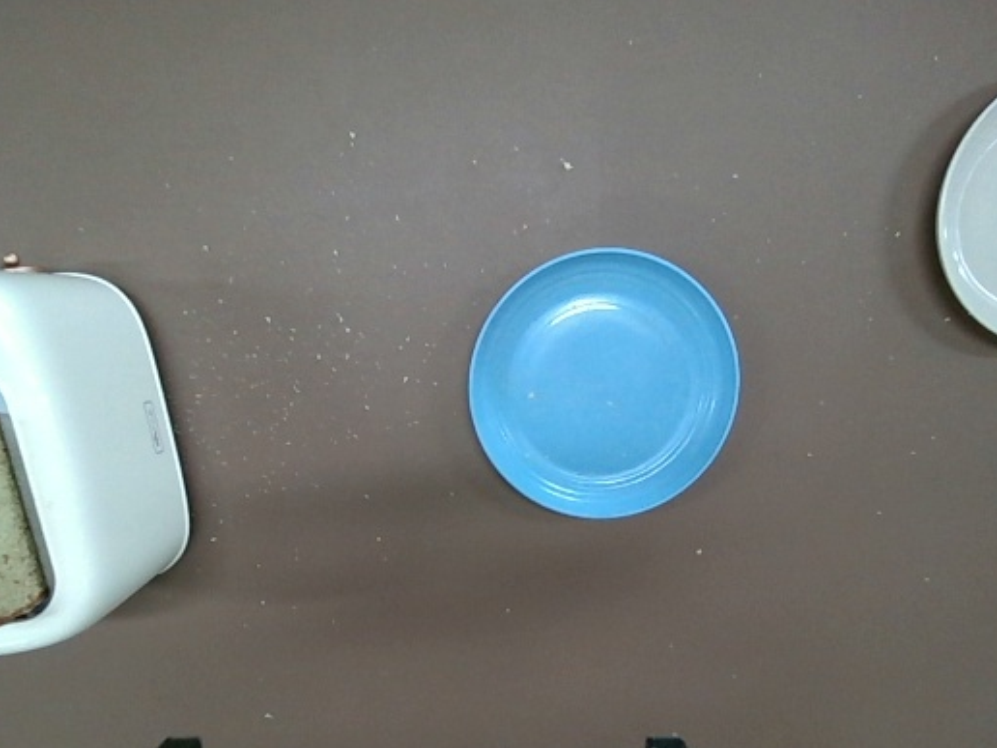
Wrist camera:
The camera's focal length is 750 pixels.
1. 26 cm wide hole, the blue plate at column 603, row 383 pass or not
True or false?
true
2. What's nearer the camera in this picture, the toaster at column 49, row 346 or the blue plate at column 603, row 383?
Of the toaster at column 49, row 346 and the blue plate at column 603, row 383, the one in front from the camera's view is the toaster.
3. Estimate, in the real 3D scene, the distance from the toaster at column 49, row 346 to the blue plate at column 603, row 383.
The actual distance between the toaster at column 49, row 346 and the blue plate at column 603, row 383 is close to 367 mm.
